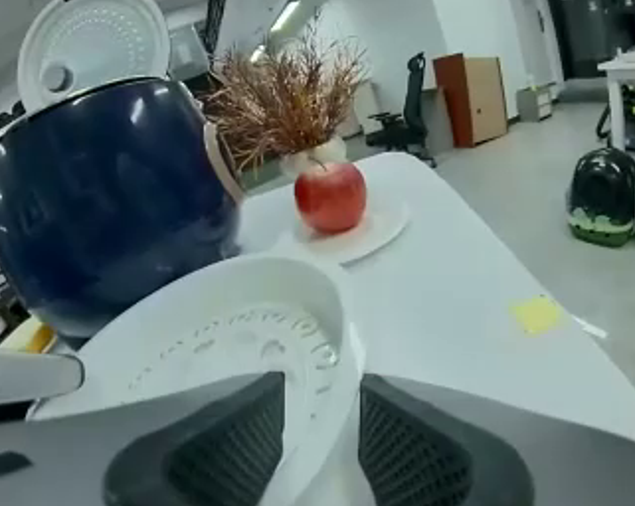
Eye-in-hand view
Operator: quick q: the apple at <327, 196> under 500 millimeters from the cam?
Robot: yes
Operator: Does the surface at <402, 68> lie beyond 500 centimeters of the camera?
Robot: no
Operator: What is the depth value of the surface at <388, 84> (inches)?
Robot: 134.1 inches
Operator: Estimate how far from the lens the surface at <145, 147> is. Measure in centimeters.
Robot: 21.5 centimeters
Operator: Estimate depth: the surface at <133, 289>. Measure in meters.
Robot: 0.229 meters
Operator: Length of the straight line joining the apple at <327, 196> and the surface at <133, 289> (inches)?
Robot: 7.7 inches
